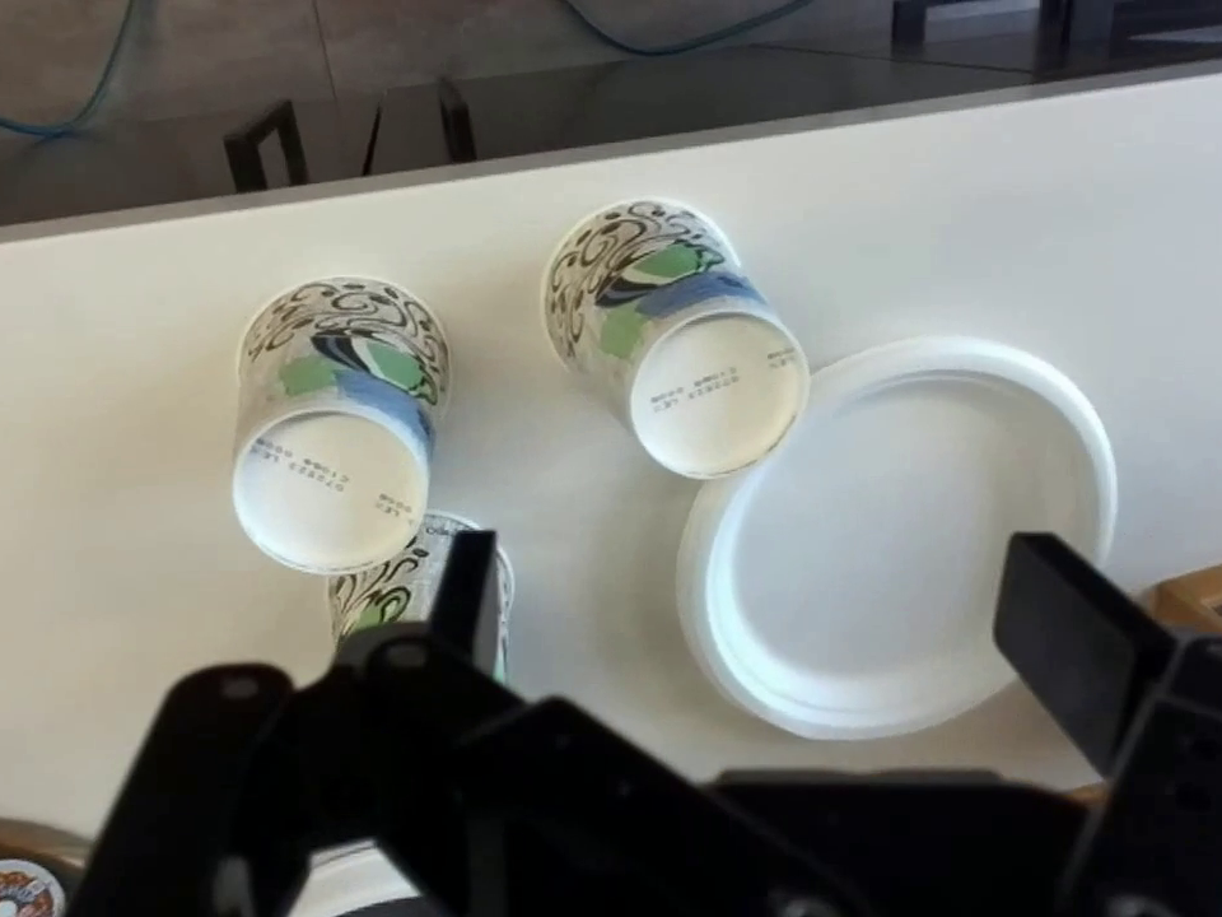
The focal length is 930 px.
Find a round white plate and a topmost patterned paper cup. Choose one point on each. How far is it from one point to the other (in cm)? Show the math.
Round white plate: at (946, 454), depth ≈ 45.6 cm
Topmost patterned paper cup: at (668, 329), depth ≈ 28.9 cm
Offset across the image ≈ 15.7 cm
Depth offset = 45.6 − 28.9 = 16.7 cm
Straight-line distance = √(offset across the image² + depth offset²) = √(15.7² + 16.7²) = 22.9 cm
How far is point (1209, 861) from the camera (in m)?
0.07
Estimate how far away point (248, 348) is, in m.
0.37
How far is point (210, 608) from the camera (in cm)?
42.9
